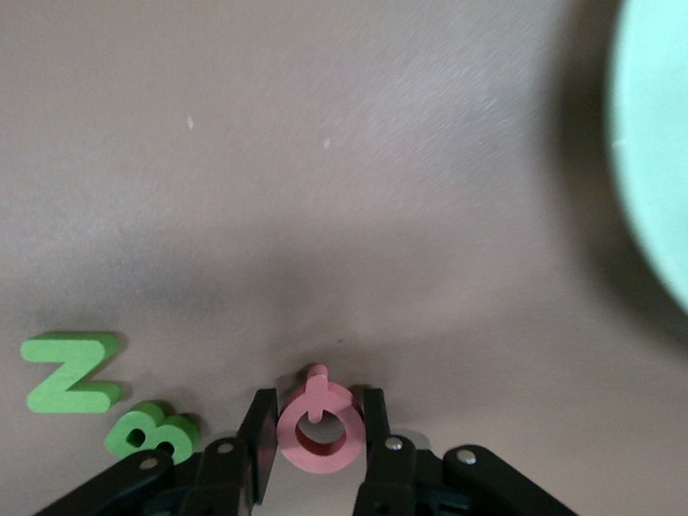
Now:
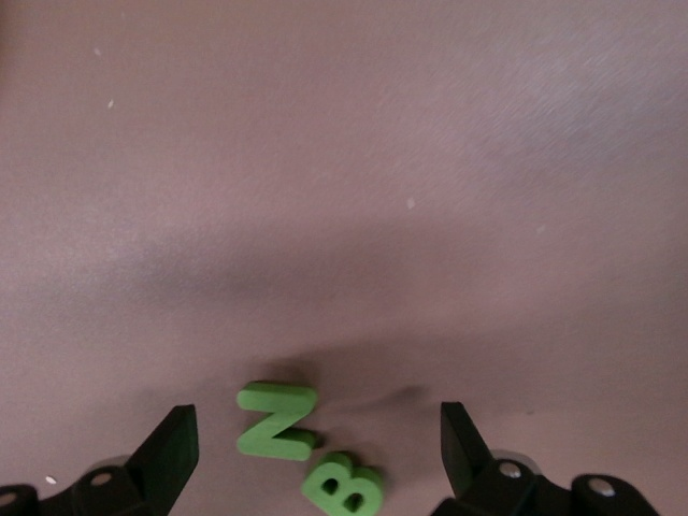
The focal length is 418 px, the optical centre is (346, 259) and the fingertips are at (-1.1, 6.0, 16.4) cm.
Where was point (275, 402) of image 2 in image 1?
[64, 350]
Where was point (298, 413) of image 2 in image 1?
[90, 360]
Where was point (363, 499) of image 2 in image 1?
[173, 447]
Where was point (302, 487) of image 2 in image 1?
[106, 442]
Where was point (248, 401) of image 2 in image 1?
[33, 351]
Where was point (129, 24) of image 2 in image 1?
out of view
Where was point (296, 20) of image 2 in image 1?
out of view
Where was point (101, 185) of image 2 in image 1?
out of view
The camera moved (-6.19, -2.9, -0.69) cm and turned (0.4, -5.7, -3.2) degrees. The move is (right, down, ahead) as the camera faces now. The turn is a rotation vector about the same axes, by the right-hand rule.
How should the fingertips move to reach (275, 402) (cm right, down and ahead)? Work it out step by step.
In image 1: (64, 350)
Lens distortion: small
With the camera's turn undone = (64, 350) rotated by (-0.4, 5.7, 3.2) degrees = (116, 334)
Shift in x = 116 - 275 = -159 px
Pixels from centre = 116 - 346 = -230 px
Depth = (focal length * move right - pixels from centre * move ahead) / shift = (418 * (-6.19) - (-230) * (-0.69)) / (-159) = (-2587.42 - 158.7) / (-159) = -2746.12 / (-159) = 17.3 cm
Right of the camera = (x - centre x) * depth / focal length = (275 - 346) * 17.3 / 418 = -2.9 cm
Down from the camera = (y - centre y) * depth / focal length = (402 - 259) * 17.3 / 418 = 5.9 cm
Offset = (right, down, depth) - fingertips = (-2.9, 5.9, 17.3) - (-1.1, 6.0, 16.4) = (-1.8, -0.1, 0.9) cm
If I closed now, would that point be between the fingertips? maybe
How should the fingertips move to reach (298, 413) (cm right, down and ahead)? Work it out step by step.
In image 1: (90, 360)
Lens distortion: small
With the camera's turn undone = (90, 360) rotated by (-0.4, 5.7, 3.2) degrees = (139, 345)
Shift in x = 139 - 298 = -159 px
Pixels from centre = 139 - 346 = -207 px
Depth = (focal length * move right - pixels from centre * move ahead) / shift = (418 * (-6.19) - (-207) * (-0.69)) / (-159) = (-2587.42 - 142.83) / (-159) = -2730.25 / (-159) = 17.2 cm
Right of the camera = (x - centre x) * depth / focal length = (298 - 346) * 17.2 / 418 = -2.0 cm
Down from the camera = (y - centre y) * depth / focal length = (413 - 259) * 17.2 / 418 = 6.3 cm
Offset = (right, down, depth) - fingertips = (-2.0, 6.3, 17.2) - (-1.1, 6.0, 16.4) = (-0.9, 0.3, 0.8) cm
If I closed now, would that point be between the fingertips? maybe
